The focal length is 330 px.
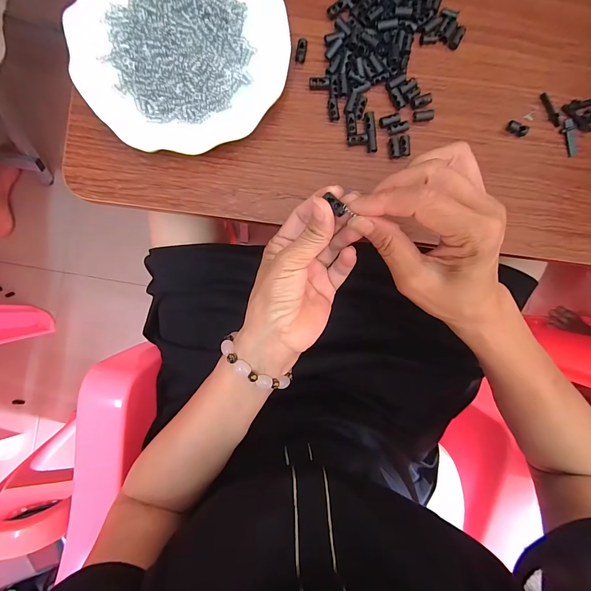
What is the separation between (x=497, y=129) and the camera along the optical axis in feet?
1.052

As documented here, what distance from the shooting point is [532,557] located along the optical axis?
0.244m

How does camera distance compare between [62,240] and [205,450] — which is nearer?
[205,450]

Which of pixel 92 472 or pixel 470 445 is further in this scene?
pixel 470 445

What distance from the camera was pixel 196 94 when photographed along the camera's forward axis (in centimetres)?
29.4

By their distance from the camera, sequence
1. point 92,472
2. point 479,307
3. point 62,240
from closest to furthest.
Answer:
point 479,307 < point 92,472 < point 62,240

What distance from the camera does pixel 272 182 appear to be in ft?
1.019

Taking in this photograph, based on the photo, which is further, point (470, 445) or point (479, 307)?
point (470, 445)

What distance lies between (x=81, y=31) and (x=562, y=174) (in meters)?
0.466

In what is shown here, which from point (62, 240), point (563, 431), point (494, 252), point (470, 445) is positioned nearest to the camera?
point (494, 252)

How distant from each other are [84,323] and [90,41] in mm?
700

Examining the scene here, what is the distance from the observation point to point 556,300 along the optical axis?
35.45 inches

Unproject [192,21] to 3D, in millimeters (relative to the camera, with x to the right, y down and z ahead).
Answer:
(-92, -245, 291)

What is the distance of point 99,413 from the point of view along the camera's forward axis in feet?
1.116

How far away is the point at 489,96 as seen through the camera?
32.4cm

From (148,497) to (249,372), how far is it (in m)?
0.159

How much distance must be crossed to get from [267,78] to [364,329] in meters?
0.293

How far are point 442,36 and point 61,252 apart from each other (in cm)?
87.4

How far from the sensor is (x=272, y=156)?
0.311 metres

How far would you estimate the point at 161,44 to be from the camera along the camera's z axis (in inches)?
11.36

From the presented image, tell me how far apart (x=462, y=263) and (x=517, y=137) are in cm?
21.3

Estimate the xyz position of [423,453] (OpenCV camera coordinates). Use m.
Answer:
(0.177, 0.218, 0.449)

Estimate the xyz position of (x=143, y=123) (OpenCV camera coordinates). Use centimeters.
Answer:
(-13.2, -15.0, 28.5)
